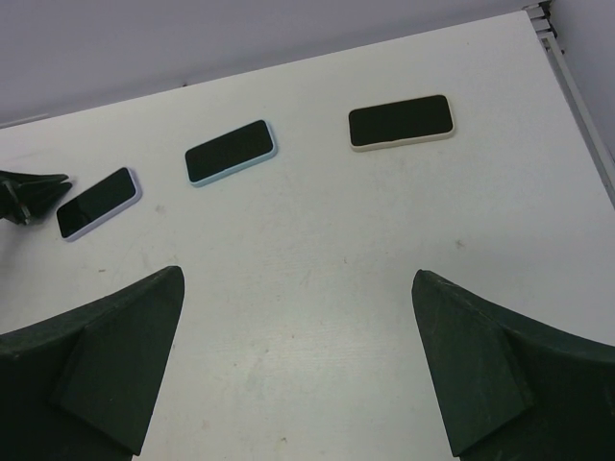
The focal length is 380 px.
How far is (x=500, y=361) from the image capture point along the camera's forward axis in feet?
0.28

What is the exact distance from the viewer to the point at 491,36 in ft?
1.93

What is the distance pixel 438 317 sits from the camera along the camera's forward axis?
121 millimetres

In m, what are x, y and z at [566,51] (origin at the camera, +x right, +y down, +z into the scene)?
(0.389, -0.266, 0.558)

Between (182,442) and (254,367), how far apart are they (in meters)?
0.12

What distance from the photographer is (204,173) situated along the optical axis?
60.0 centimetres

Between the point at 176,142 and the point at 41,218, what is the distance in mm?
271

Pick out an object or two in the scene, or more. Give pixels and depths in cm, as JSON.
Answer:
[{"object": "blue-cased", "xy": [231, 152], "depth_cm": 60.4}, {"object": "cream-cased phone", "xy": [400, 121], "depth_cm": 55.3}]

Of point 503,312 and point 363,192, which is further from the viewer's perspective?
point 363,192

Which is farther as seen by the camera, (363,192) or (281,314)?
(363,192)

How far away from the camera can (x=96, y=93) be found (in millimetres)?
743

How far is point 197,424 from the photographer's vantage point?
0.46 meters

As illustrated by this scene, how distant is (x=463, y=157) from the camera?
51.6 centimetres

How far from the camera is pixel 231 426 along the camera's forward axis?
0.45 m

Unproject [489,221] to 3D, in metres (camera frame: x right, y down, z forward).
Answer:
(0.231, -0.010, 0.473)

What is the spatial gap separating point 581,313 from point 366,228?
25.9cm

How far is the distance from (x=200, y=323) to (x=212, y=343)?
34 mm

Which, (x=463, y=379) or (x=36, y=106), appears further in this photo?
(x=36, y=106)
